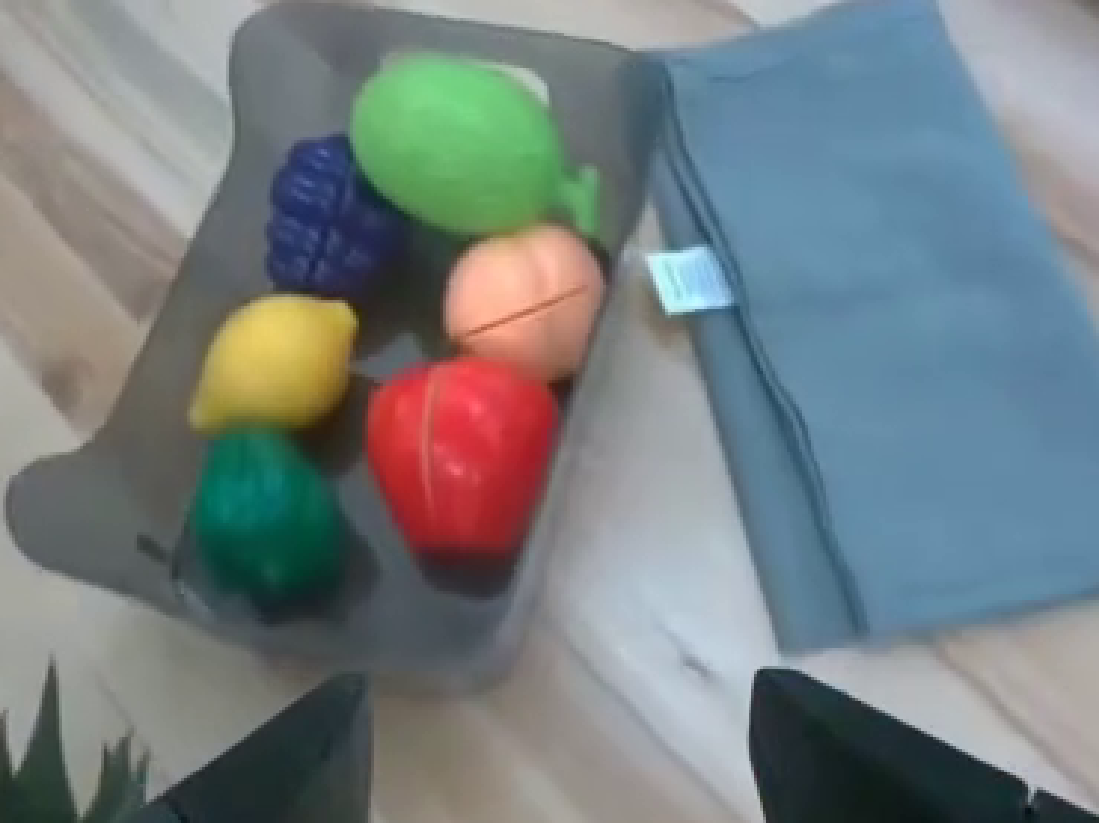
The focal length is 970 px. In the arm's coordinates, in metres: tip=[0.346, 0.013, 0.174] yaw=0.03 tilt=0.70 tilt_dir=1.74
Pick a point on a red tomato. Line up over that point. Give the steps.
Red tomato: at (464, 417)
Going straight down, the gripper lands at: (581, 810)
Error right in the picture ≈ -0.029 m
Error up in the picture ≈ 0.105 m
Picture right, in the arm's axes = (cos(yaw), sin(yaw)) = (cos(0.03), sin(0.03)) = (1.000, 0.030)
Picture up, in the arm's axes = (-sin(yaw), cos(yaw)) = (-0.030, 1.000)
Move = error right * picture right + error up * picture up = -0.029 * (1.000, 0.030) + 0.105 * (-0.030, 1.000) = (-0.032, 0.104) m
Target = tip + move = (0.346, 0.013) + (-0.032, 0.104) = (0.314, 0.117) m
Length of the move = sqrt((-0.032)^2 + 0.104^2) = 0.109 m
Lined up before moving (within 0.02 m)? 0.109 >= 0.02, so no
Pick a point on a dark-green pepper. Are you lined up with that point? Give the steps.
Dark-green pepper: at (268, 524)
Going straight down, the gripper lands at: (581, 810)
Error right in the picture ≈ -0.087 m
Error up in the picture ≈ 0.077 m
Picture right, in the arm's axes = (cos(yaw), sin(yaw)) = (cos(0.03), sin(0.03)) = (1.000, 0.030)
Picture up, in the arm's axes = (-sin(yaw), cos(yaw)) = (-0.030, 1.000)
Move = error right * picture right + error up * picture up = -0.087 * (1.000, 0.030) + 0.077 * (-0.030, 1.000) = (-0.089, 0.074) m
Target = tip + move = (0.346, 0.013) + (-0.089, 0.074) = (0.257, 0.087) m
Length of the move = sqrt((-0.089)^2 + 0.074^2) = 0.116 m
Lined up (within 0.02 m)? 0.116 >= 0.02, so no
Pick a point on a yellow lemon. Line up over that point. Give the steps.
Yellow lemon: at (274, 375)
Going straight down, the gripper lands at: (581, 810)
Error right in the picture ≈ -0.092 m
Error up in the picture ≈ 0.130 m
Picture right, in the arm's axes = (cos(yaw), sin(yaw)) = (cos(0.03), sin(0.03)) = (1.000, 0.030)
Picture up, in the arm's axes = (-sin(yaw), cos(yaw)) = (-0.030, 1.000)
Move = error right * picture right + error up * picture up = -0.092 * (1.000, 0.030) + 0.130 * (-0.030, 1.000) = (-0.096, 0.127) m
Target = tip + move = (0.346, 0.013) + (-0.096, 0.127) = (0.250, 0.140) m
Length of the move = sqrt((-0.096)^2 + 0.127^2) = 0.159 m
Lined up before moving (within 0.02 m)? 0.159 >= 0.02, so no
